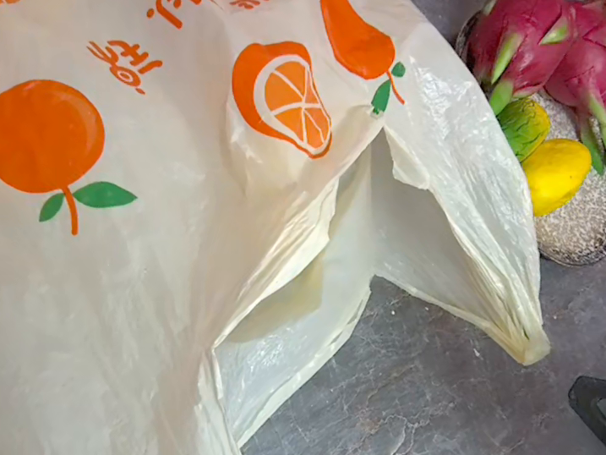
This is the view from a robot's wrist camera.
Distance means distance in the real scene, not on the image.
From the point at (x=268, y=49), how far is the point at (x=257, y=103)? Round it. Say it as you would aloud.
three centimetres
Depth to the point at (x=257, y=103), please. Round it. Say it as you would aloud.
twenty-three centimetres
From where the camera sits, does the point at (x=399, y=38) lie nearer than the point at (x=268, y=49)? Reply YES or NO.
NO
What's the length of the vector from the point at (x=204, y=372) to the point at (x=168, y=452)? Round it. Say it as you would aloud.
three centimetres
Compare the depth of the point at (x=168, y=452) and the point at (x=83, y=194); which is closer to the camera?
the point at (x=168, y=452)
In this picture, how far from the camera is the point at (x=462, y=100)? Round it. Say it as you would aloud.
thirty-five centimetres
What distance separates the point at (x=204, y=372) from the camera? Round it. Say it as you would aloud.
eighteen centimetres
